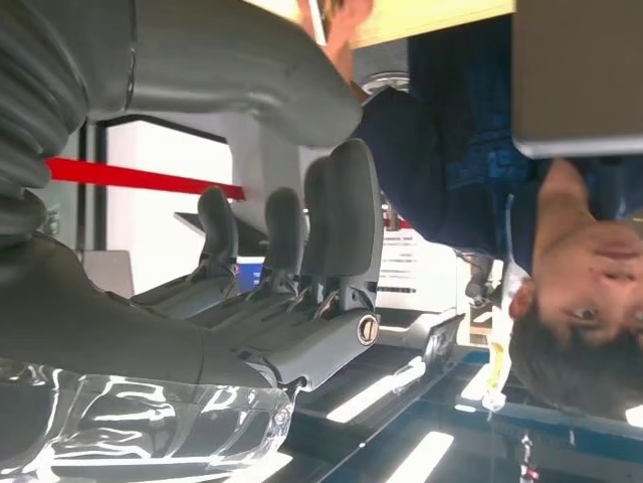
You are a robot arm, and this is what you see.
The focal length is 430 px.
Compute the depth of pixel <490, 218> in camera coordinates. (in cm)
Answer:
61.3 centimeters
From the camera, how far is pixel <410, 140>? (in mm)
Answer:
596 millimeters
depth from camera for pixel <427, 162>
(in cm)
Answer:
59.8 centimeters
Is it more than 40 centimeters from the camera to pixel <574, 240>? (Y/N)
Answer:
Y
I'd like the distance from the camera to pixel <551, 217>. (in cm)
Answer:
58.9 centimeters
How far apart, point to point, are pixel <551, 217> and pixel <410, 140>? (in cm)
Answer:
22.4 centimeters
